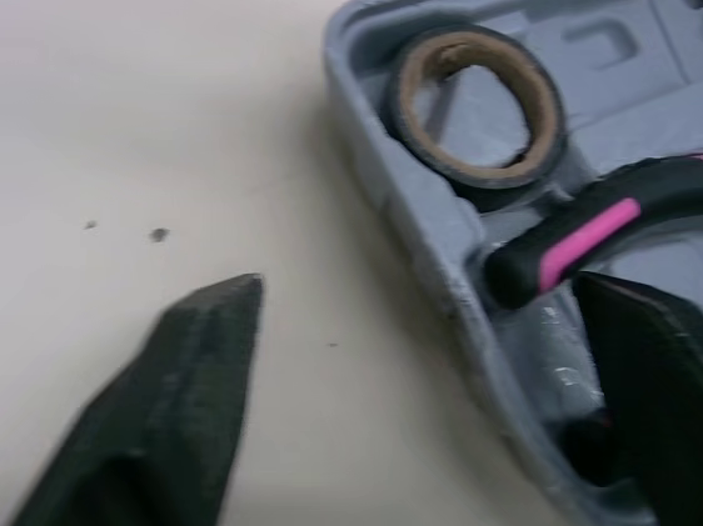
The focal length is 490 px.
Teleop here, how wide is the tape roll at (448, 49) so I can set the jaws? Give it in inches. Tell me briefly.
To grasp the tape roll at (448, 49), the gripper must open about 1.7 inches.
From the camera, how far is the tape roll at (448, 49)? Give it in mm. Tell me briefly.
Looking through the camera, the tape roll at (448, 49) is about 114 millimetres away.
